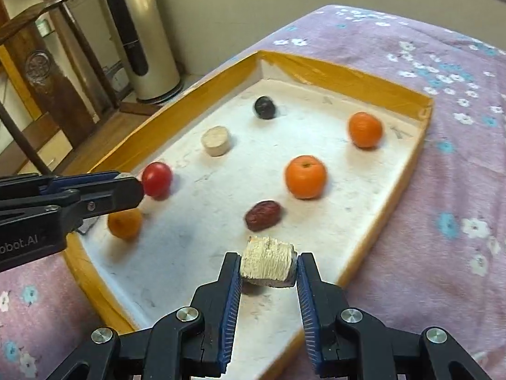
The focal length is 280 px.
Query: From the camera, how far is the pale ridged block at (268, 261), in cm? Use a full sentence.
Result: Looking through the camera, the pale ridged block at (268, 261) is about 11.1 cm away.
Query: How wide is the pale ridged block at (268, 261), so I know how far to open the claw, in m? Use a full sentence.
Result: The width of the pale ridged block at (268, 261) is 0.022 m.
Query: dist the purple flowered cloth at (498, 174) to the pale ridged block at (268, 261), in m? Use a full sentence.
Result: distance from the purple flowered cloth at (498, 174) to the pale ridged block at (268, 261) is roughly 0.259 m
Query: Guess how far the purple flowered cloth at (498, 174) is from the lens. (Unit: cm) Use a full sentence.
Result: The purple flowered cloth at (498, 174) lies at roughly 21.5 cm from the camera.
